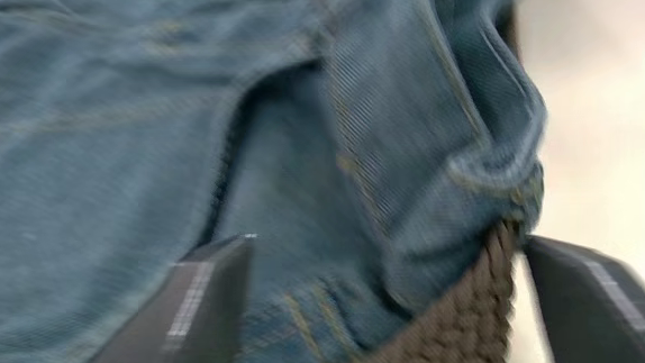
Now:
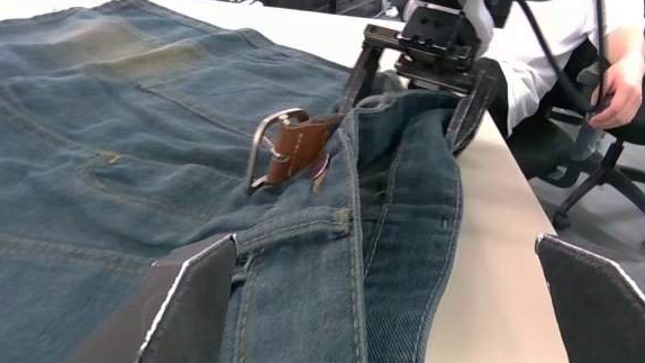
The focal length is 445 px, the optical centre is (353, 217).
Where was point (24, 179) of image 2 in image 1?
[104, 66]
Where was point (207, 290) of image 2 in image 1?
on the gripper
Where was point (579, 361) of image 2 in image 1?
on the gripper
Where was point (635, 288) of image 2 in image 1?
on the gripper
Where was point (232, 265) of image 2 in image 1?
on the gripper
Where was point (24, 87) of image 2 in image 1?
out of view
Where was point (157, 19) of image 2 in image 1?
out of view
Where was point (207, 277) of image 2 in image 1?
on the gripper
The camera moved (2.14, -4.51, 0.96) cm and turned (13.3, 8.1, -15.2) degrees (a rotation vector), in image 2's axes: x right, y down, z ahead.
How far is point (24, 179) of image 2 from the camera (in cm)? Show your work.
In image 1: (104, 66)
Lens distortion: small
Corrected for the turn = (104, 66) rotated by (-13.3, -8.1, 15.2) degrees = (73, 98)
Shift in y = 98 − 179 = -81 px
Pixels from centre = 98 − 217 = -119 px
Depth = (focal length × move down − pixels from centre × move ahead) / shift = (445 × (-4.51) − (-119) × 0.96) / (-81) = (-2006.95 − (-114.24)) / (-81) = -1892.71 / (-81) = 23.4 cm
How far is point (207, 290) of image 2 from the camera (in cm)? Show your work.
In image 1: it moves with the camera, so can't triangulate
Depth ≈ 8.2 cm
